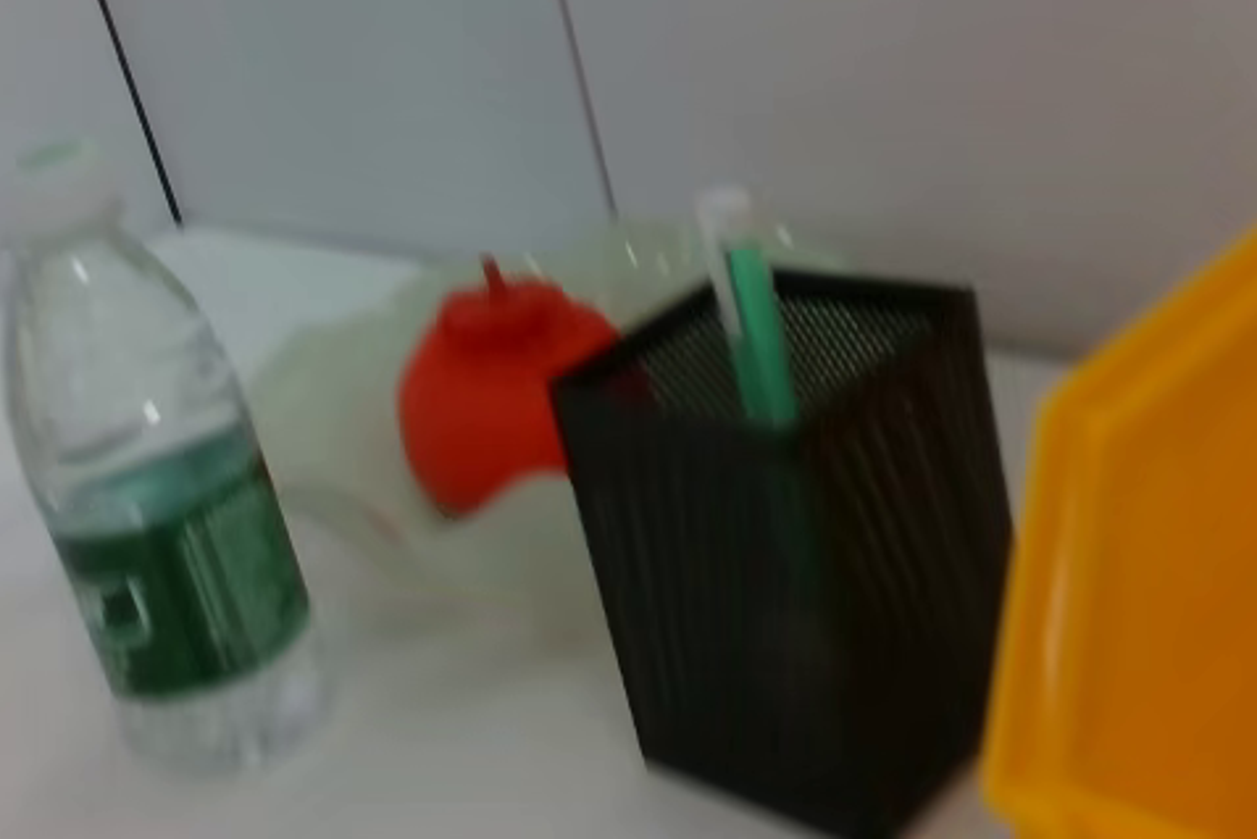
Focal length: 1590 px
Operator: Compared to 30 mm, is the bottle at (127, 406) wider?
Robot: yes
Operator: The bottle at (127, 406) — how long is it?
Robot: roughly 174 mm
Operator: In this image, which is closer: the bottle at (127, 406) or the yellow bin?
Robot: the yellow bin
